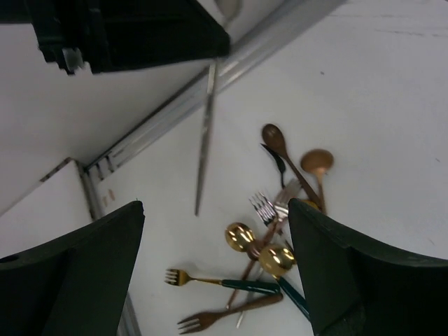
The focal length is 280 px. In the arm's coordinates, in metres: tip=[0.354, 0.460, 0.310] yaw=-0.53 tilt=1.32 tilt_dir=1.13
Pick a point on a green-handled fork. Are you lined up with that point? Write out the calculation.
Green-handled fork: pixel (210, 281)
Spot straight below the gripper: (286, 259)
Gap right in the image ≈ -0.119 m
Gap up in the image ≈ -0.024 m
Image right, in the arm's axes = (cos(yaw), sin(yaw)) = (cos(-0.53), sin(-0.53)) = (0.863, -0.506)
Image up, in the arm's axes = (-sin(yaw), cos(yaw)) = (0.506, 0.863)
Move = gap right × image right + gap up × image up = -0.119 × (0.863, -0.506) + (-0.024) × (0.506, 0.863) = (-0.115, 0.040) m
Goal = tip + move = (0.354, 0.460) + (-0.115, 0.040) = (0.239, 0.500) m
Length of the move = √((-0.115)² + 0.040²) = 0.122 m
Lined up (within 0.02 m)? 0.122 ≥ 0.02, so no
